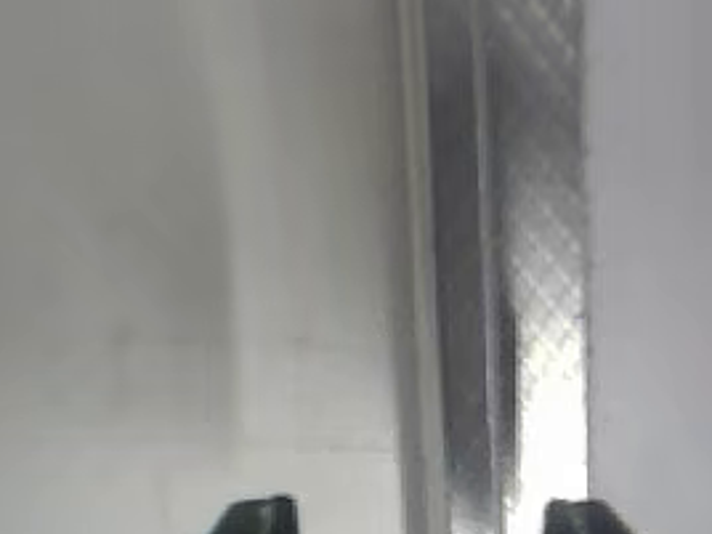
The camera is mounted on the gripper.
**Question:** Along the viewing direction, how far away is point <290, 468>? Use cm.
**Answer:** about 12.8 centimeters

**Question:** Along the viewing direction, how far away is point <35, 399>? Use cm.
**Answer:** about 12.7 centimeters

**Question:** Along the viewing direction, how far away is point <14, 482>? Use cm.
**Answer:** about 12.9 centimeters

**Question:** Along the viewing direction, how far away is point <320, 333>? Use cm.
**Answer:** about 12.6 centimeters

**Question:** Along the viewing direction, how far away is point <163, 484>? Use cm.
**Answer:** about 12.9 centimeters

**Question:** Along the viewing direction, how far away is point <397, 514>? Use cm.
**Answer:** about 12.9 centimeters

